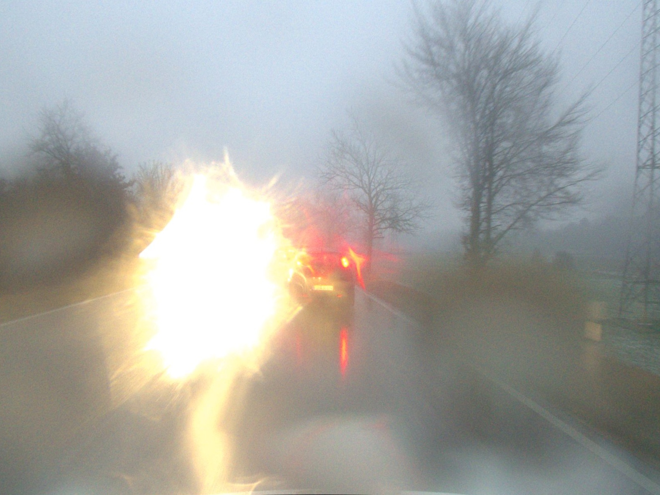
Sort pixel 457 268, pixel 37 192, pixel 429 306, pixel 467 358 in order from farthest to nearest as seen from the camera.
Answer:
pixel 37 192, pixel 457 268, pixel 429 306, pixel 467 358

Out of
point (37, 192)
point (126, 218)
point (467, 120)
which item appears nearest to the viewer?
point (467, 120)

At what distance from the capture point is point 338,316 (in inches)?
624

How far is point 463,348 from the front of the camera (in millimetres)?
10295

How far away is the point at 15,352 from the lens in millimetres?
9231

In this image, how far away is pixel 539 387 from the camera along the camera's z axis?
750cm

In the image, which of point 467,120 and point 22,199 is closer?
point 467,120

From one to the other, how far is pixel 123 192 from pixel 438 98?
74.4 feet

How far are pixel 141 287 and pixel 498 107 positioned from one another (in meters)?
13.4

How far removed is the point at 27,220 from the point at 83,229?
6474mm

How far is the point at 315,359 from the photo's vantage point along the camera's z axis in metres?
15.9

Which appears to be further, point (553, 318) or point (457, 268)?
point (457, 268)

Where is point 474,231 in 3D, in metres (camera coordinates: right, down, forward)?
(5.36, -0.56, 24.84)

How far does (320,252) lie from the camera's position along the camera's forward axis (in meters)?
16.1

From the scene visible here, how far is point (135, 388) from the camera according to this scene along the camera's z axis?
6956 millimetres

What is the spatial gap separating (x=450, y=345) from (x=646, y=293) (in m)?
4.16

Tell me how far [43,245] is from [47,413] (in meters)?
22.0

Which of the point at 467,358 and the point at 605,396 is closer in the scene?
the point at 605,396

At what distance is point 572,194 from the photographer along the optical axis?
21442 millimetres

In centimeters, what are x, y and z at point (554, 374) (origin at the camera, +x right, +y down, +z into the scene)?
(255, 138, 766)

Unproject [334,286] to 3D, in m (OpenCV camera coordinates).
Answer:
(0.11, 0.87, 15.90)

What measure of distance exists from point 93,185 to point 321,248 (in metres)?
26.8

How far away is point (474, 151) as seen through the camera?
2273 centimetres
